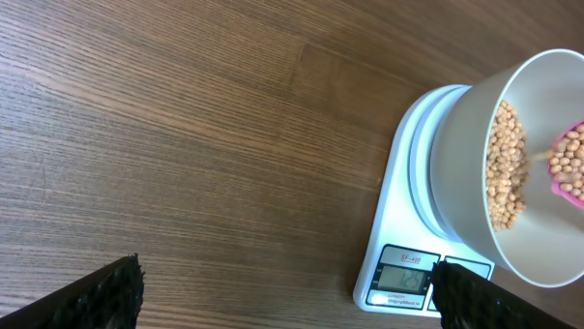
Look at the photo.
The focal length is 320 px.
- Closer to the TCP: the scale at (x=414, y=240) or the bowl at (x=549, y=250)? Format: JSON
- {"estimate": "scale"}
